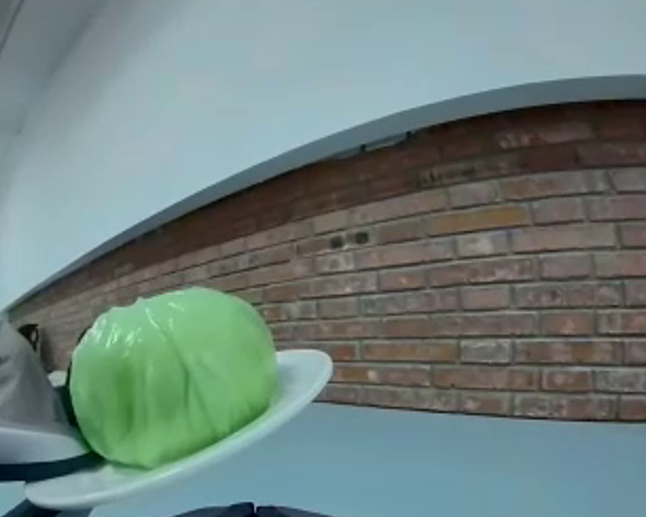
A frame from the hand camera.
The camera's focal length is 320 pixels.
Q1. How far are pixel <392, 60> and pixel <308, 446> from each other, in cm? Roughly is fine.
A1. 82

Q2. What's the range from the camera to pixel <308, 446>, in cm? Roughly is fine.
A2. 54

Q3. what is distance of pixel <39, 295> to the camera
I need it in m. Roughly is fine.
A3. 2.01

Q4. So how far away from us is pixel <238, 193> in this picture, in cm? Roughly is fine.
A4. 104

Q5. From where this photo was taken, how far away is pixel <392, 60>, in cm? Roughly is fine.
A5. 70

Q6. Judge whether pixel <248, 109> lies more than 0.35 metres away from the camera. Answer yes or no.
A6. yes

